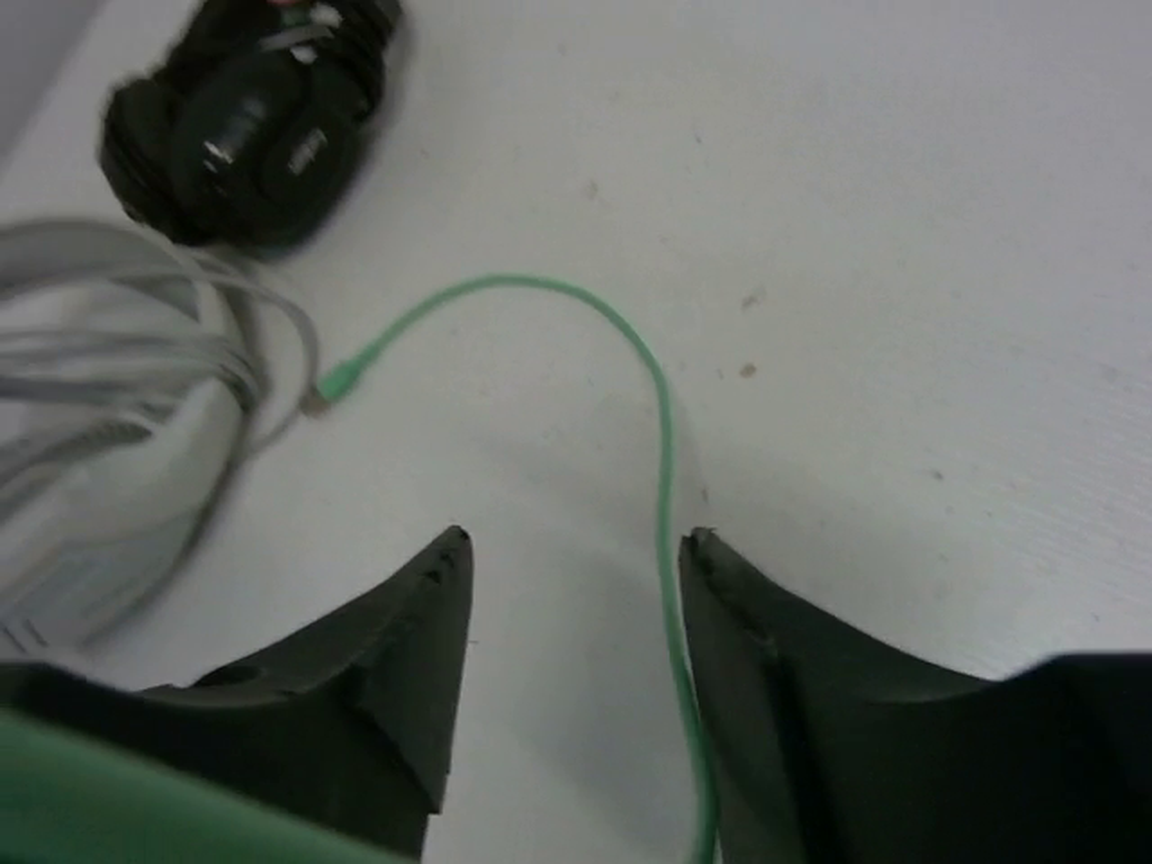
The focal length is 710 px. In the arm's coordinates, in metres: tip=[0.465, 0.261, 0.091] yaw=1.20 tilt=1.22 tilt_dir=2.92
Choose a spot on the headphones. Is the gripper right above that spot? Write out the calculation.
Headphones: pixel (229, 144)
Spot straight below the gripper: (693, 599)
Offset right in the image ≈ -0.173 m
Offset up in the image ≈ 0.193 m
Image right, in the arm's axes = (cos(yaw), sin(yaw)) = (cos(1.20), sin(1.20)) = (0.362, 0.932)
Image up, in the arm's axes = (-sin(yaw), cos(yaw)) = (-0.932, 0.362)
Move = offset right * image right + offset up * image up = -0.173 * (0.362, 0.932) + 0.193 * (-0.932, 0.362) = (-0.243, -0.091) m
Target = tip + move = (0.465, 0.261) + (-0.243, -0.091) = (0.222, 0.170) m
Distance to move = sqrt((-0.243)^2 + (-0.091)^2) = 0.259 m
Lined up (within 0.02 m)? 0.259 >= 0.02, so no
